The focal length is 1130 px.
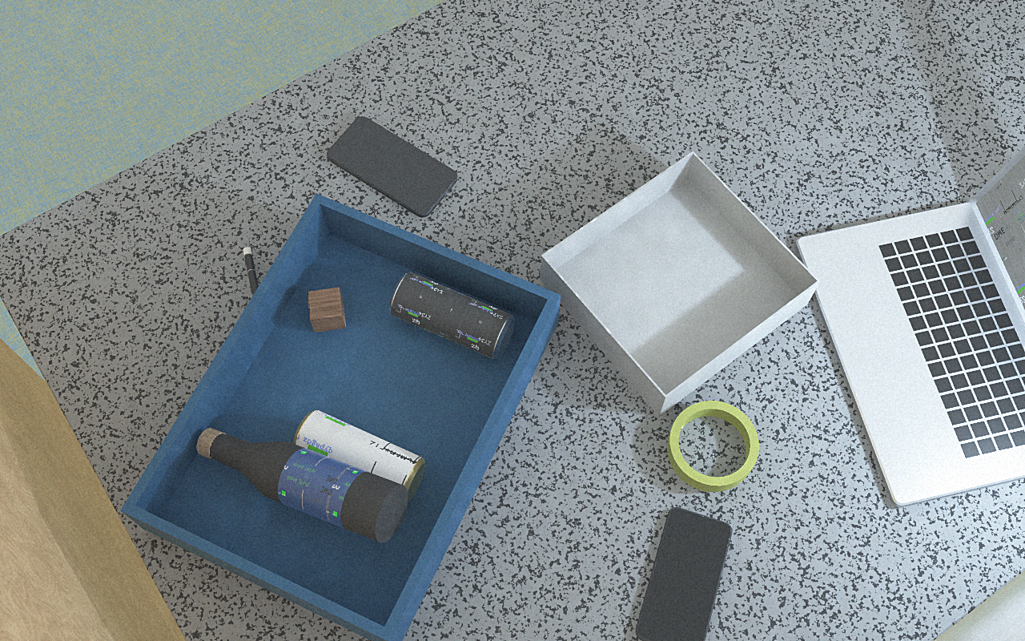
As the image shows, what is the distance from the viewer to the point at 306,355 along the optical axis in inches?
49.96

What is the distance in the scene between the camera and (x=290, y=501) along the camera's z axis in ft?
3.712

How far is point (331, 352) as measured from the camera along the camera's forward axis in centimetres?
127.1

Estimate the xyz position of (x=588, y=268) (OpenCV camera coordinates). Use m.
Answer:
(0.088, -0.060, 1.313)

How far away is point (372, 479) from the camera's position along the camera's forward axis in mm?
1111

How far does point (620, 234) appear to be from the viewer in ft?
4.369

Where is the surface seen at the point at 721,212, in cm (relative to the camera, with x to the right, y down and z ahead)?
(24.7, -12.7, 133.6)

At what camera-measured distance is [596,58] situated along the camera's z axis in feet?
4.722

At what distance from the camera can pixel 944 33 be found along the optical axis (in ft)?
4.774

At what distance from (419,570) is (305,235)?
400 mm

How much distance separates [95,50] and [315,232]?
1.506 meters

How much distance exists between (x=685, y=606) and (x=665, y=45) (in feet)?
2.321

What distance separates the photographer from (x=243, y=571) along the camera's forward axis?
1110 millimetres

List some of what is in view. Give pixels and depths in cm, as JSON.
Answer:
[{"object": "bin", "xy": [677, 281], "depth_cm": 130.6}, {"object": "phone", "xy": [684, 578], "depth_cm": 116.2}]

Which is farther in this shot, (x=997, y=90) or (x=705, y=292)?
(x=997, y=90)

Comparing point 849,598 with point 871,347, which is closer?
point 849,598

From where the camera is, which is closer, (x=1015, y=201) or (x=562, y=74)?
(x=1015, y=201)

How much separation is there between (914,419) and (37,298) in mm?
992
